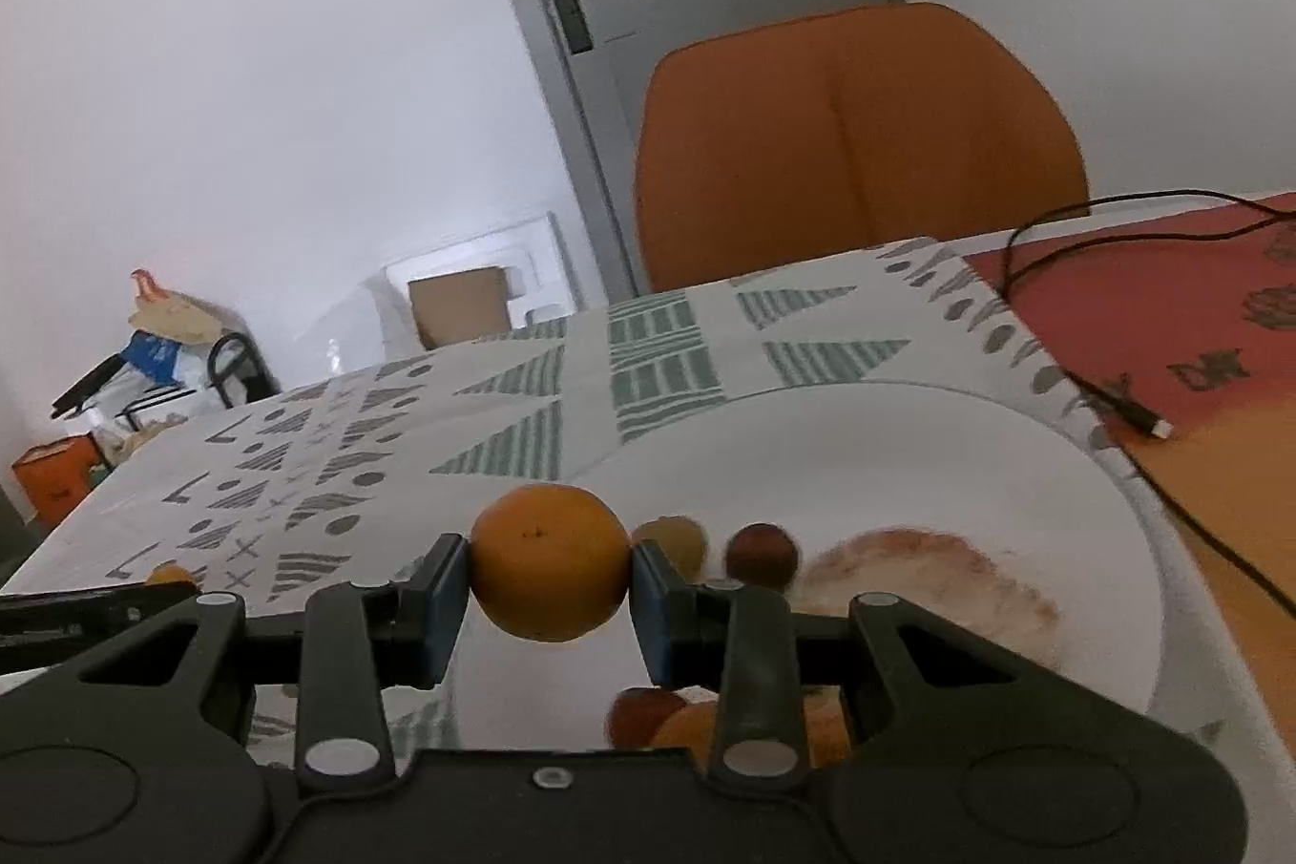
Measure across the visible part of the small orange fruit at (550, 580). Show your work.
Real size ≈ 3.1 cm
Edge pixels: (550, 484), (550, 641)
Size in pixels = 641 - 484 = 157 px
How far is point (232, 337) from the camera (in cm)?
181.8
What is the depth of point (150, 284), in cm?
181.6
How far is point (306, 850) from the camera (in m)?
0.044
